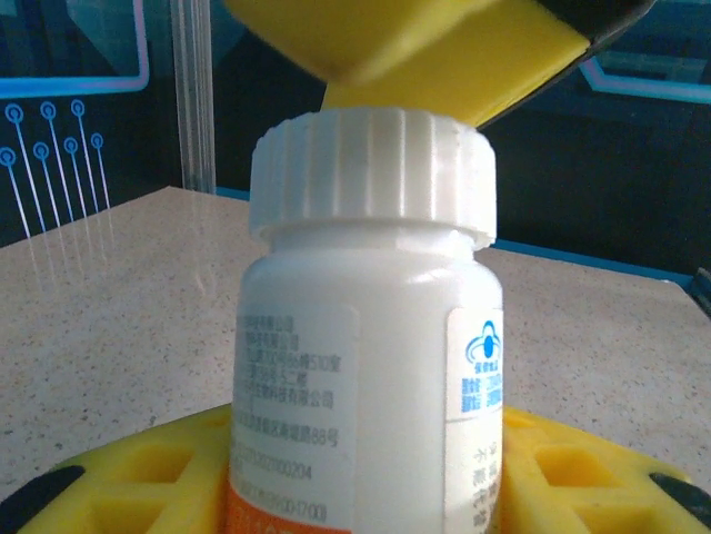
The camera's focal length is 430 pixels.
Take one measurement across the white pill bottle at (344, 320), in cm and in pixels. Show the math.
Actual size ≈ 3.8 cm
Edge pixels: (237, 320), (502, 320)
Size in the image = 502 - 237 = 265 px
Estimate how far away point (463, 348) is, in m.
0.06
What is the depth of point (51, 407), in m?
0.26
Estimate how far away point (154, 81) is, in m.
0.59
